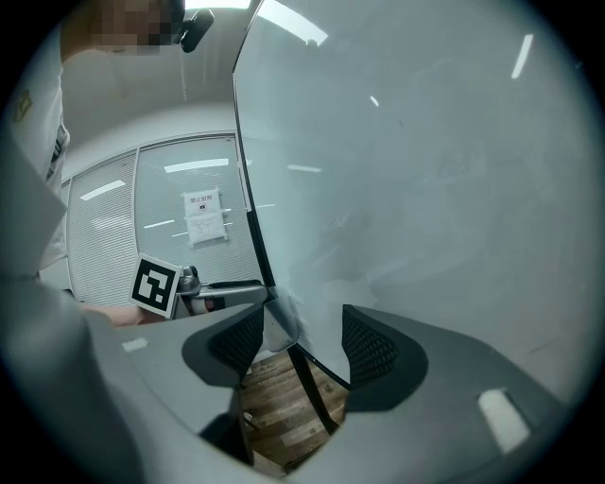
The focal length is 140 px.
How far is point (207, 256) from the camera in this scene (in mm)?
1072

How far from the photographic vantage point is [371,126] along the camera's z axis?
0.230 feet

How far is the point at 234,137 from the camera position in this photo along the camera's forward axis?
127.1cm

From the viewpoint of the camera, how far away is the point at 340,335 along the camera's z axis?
14.6cm

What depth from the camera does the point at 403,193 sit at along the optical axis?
6.9 cm

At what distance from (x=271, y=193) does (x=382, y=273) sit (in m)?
0.184

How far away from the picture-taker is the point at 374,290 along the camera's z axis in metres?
0.099

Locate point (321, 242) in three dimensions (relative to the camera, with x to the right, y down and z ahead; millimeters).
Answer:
(19, 3, 140)

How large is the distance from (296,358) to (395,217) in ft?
1.279

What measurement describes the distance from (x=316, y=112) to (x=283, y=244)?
172mm

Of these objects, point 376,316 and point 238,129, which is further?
point 238,129

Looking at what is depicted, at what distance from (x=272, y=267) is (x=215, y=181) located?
1310 mm

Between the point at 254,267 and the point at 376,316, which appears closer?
the point at 376,316

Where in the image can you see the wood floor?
[284,417]

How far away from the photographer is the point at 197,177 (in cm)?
108.2

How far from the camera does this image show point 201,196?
108.5cm

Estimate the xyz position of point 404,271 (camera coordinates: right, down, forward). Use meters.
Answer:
(0.064, 0.020, 0.078)

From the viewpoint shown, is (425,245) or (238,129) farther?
(238,129)
